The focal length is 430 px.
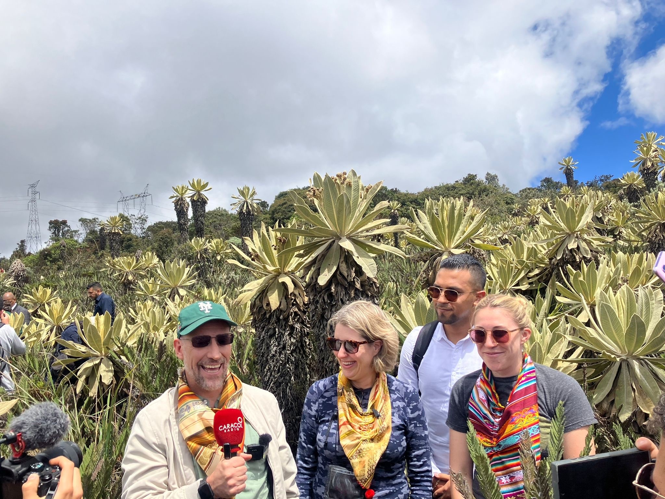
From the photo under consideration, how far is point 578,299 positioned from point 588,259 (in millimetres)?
1648

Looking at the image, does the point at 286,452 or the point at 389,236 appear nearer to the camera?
the point at 286,452

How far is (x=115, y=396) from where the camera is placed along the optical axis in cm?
381

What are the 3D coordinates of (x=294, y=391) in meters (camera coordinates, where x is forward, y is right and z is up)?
(4.29, -0.39, -1.43)

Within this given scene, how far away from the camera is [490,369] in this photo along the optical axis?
1917mm

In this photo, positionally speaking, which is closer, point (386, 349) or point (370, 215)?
point (386, 349)

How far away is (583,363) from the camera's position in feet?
10.1

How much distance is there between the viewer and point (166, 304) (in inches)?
292

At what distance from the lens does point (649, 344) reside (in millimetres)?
2764

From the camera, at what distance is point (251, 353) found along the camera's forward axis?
5.25m

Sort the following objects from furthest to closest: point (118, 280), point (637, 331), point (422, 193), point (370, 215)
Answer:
1. point (422, 193)
2. point (118, 280)
3. point (370, 215)
4. point (637, 331)

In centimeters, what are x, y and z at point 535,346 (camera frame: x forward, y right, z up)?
(295, 141, -67)

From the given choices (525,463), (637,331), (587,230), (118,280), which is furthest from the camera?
(118,280)

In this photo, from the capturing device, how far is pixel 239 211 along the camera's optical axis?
1905 cm

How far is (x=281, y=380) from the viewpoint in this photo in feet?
13.8

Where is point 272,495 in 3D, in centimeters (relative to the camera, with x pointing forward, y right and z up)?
(180, -25, -104)

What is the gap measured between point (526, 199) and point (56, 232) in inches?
1992

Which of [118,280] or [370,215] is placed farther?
[118,280]

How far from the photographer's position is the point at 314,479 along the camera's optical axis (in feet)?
6.68

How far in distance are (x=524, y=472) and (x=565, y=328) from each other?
294cm

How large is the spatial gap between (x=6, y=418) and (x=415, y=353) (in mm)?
3322

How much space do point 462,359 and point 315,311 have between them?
175 centimetres

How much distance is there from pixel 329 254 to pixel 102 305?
5320mm
